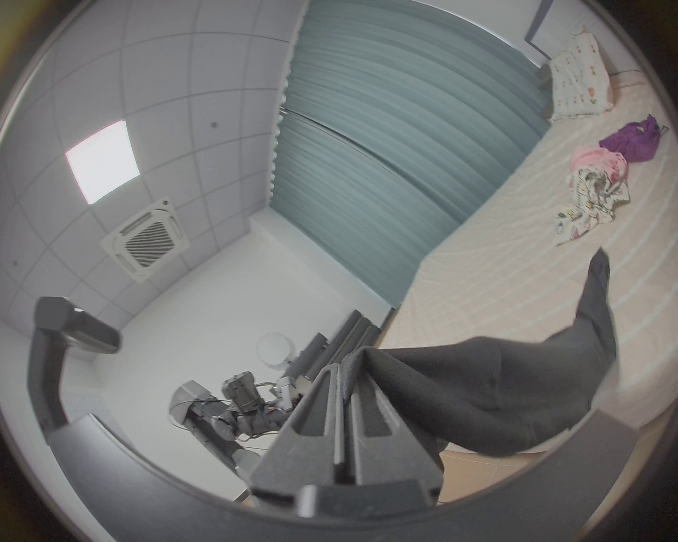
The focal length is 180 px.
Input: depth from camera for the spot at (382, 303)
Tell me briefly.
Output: Somewhere near 9.7 feet.
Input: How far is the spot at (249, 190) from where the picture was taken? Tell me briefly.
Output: 8.5 feet, roughly.
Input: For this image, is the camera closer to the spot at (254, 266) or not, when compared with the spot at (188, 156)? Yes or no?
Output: no
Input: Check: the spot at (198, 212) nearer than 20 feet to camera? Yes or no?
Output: yes
